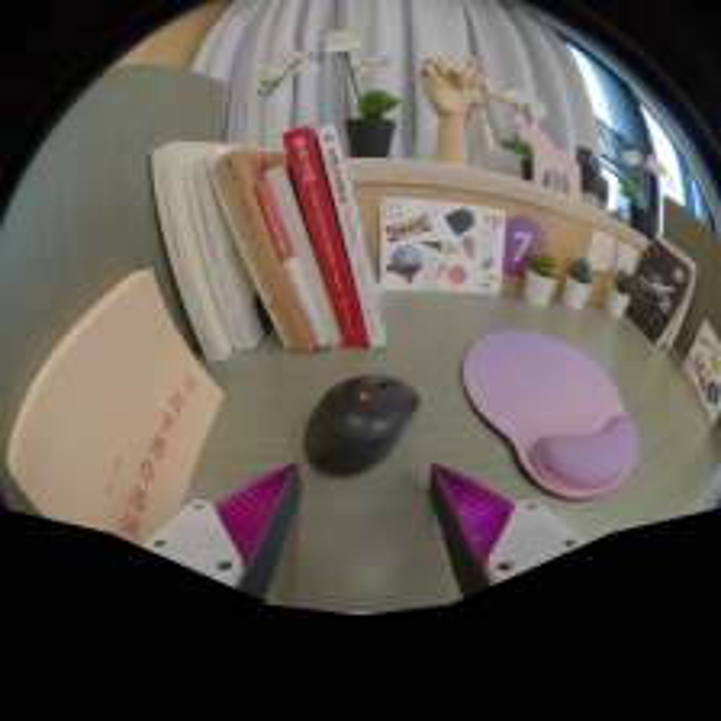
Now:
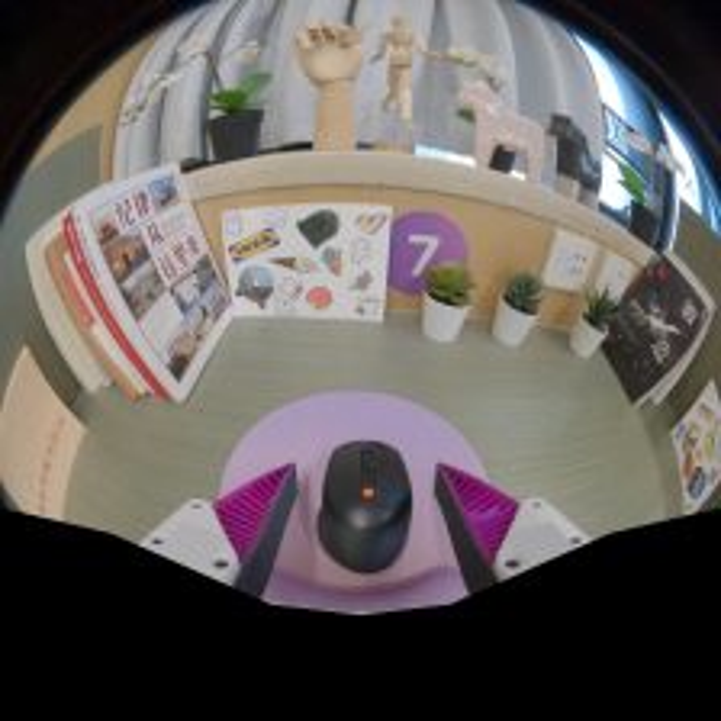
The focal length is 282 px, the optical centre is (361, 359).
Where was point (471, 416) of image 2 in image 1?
[579, 344]
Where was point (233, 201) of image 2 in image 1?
[393, 190]
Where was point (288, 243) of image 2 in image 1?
[437, 229]
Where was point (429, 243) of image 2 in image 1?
[525, 238]
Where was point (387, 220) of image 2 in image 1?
[503, 220]
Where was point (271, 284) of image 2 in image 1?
[420, 262]
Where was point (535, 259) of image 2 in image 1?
[582, 250]
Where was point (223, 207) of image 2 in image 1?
[383, 193]
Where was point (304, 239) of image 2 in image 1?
[449, 228]
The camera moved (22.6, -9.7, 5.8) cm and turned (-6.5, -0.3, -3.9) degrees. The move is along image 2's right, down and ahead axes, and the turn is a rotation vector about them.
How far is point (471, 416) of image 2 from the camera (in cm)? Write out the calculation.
Match in image 1: (579, 344)
Lens distortion: too large to triangulate
Estimated depth ≈ 27.1 cm
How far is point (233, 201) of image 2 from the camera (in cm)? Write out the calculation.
Match in image 1: (393, 190)
Lens distortion: too large to triangulate
Estimated depth ≈ 28.0 cm
